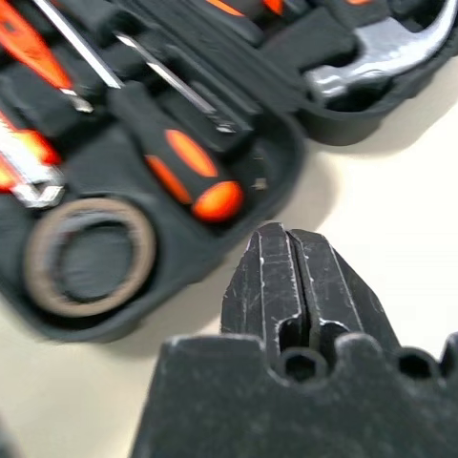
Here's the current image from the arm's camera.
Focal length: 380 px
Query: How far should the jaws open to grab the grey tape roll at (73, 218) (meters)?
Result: 0.054 meters wide.
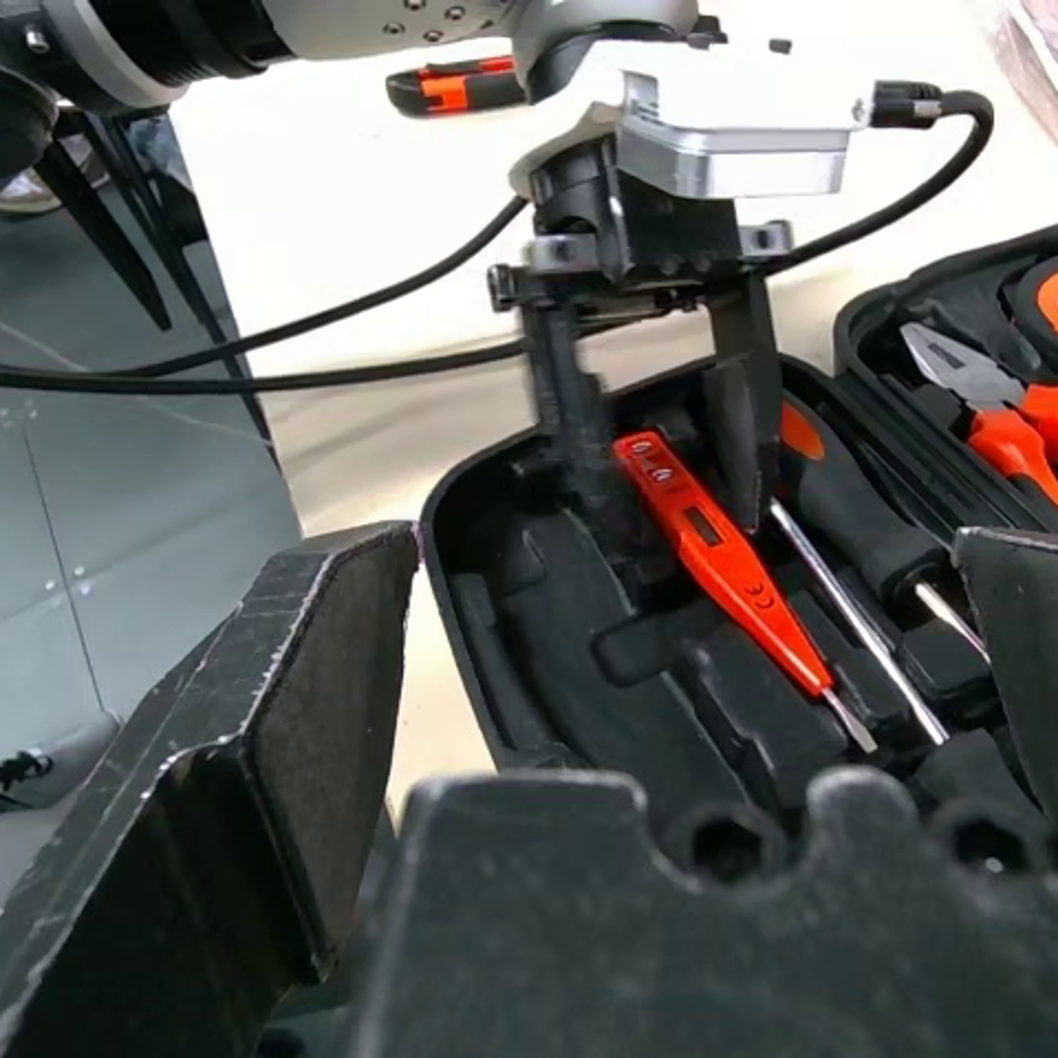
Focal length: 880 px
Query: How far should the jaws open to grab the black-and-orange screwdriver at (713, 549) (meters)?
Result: 0.015 meters wide.
